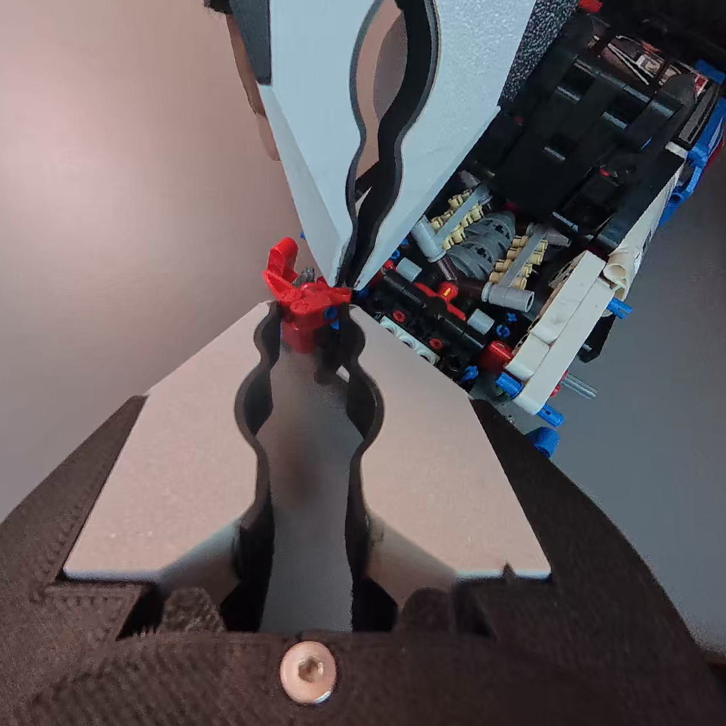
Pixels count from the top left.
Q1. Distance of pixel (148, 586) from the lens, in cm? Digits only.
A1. 6.0

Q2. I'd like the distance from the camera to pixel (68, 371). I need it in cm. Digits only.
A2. 14.7

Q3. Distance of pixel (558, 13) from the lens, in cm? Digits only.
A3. 10.9

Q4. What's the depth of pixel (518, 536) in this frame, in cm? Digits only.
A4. 7.2

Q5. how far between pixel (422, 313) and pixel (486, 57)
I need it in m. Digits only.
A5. 0.075

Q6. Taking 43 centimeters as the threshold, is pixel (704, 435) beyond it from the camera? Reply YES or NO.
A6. NO

